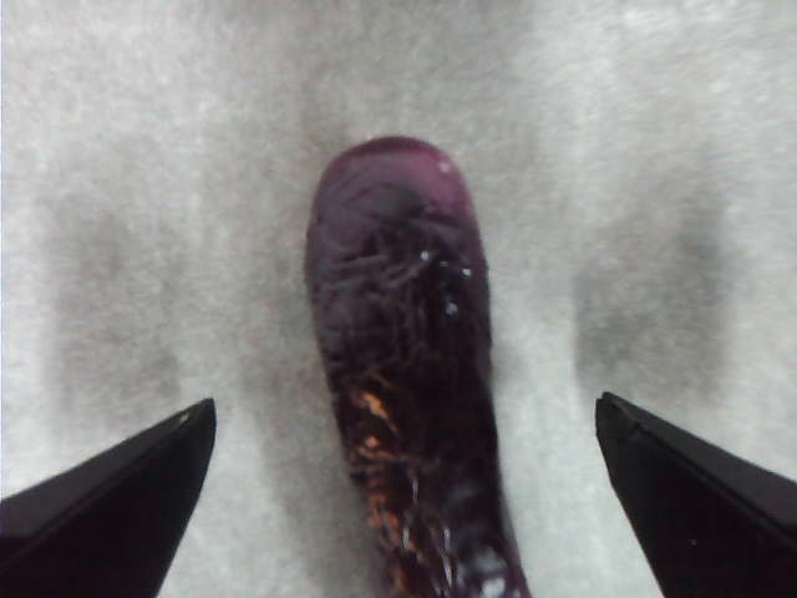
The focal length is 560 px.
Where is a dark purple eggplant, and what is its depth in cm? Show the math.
Pixel: (394, 264)
Edges: (328, 384), (489, 363)
Apparent span = √((489 - 328)² + (384 - 363)²) = 162 px
True span ≈ 3.5 cm
Distance from the camera = focal length · true span / apparent span = 560 · 3.5 / 162 = 12.1 cm
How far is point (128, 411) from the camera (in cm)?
15.1
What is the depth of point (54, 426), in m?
0.151
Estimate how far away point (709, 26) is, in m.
0.155
